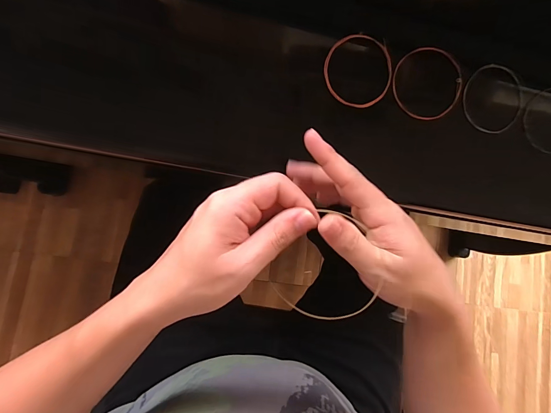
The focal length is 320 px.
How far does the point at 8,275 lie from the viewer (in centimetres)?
98.4

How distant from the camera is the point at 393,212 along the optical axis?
0.22m

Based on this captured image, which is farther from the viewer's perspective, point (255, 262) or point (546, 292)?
point (546, 292)

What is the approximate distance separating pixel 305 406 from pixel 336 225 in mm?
230

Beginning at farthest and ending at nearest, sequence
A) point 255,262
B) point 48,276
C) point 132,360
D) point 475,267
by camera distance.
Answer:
point 475,267
point 48,276
point 132,360
point 255,262

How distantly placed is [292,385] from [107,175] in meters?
0.90

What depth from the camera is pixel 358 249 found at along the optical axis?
21.1 centimetres

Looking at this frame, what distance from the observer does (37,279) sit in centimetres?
99.6

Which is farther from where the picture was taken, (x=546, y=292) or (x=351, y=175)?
(x=546, y=292)

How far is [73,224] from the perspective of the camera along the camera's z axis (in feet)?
3.32

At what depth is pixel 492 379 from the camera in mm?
1127

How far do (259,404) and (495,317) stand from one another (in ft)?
3.84

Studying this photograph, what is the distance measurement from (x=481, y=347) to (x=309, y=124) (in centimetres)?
107.0

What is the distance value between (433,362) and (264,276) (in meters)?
0.81

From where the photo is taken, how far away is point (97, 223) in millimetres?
1037

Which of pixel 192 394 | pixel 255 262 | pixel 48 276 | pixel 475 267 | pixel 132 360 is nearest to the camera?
pixel 255 262

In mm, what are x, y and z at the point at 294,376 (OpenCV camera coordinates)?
(24, 202, 384)

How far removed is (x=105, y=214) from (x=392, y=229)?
1030mm

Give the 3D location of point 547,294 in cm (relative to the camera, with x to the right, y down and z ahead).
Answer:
(102.2, 33.1, 115.9)

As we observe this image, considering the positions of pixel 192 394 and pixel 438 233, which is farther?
pixel 438 233

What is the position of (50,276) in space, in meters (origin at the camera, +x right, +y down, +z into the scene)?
(-0.663, 0.209, 1.000)

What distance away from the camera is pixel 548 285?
116.0cm

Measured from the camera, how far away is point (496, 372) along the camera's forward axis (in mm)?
1122
